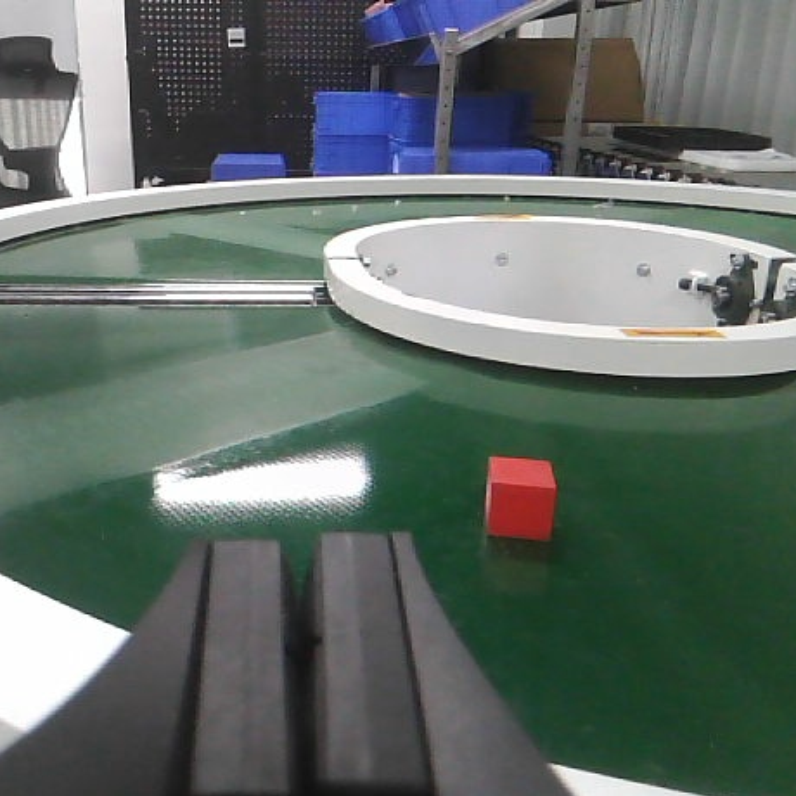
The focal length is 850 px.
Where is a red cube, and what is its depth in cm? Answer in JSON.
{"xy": [519, 509], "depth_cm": 47.9}
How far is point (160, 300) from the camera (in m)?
0.963
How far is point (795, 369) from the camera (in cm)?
73.2
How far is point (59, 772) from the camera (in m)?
0.074
